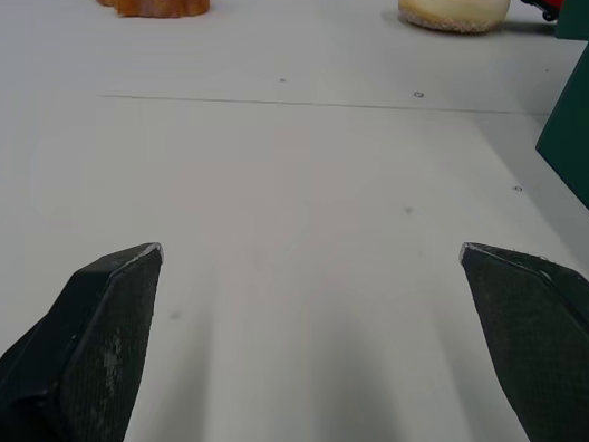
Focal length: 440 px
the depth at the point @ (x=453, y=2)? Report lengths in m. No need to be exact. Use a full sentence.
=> The distance between the lens and the point @ (x=453, y=2) is 0.36 m.
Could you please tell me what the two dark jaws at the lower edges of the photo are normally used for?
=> Gripping and holding objects
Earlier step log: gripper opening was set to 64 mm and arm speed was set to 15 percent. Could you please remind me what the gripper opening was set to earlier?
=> The gripper opening was set to 64 mm.
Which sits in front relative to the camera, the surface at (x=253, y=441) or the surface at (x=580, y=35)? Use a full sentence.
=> Comparing the surface at (x=253, y=441) and the surface at (x=580, y=35), the smaller distance from the camera belongs to the surface at (x=253, y=441).
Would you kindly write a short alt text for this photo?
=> A gripper's two dark jaws reach over a mostly empty white surface, with a few items partly visible at the top and right edges.
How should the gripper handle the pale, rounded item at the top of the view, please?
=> Close the jaws slowly and use a light grip so it isn't squashed.
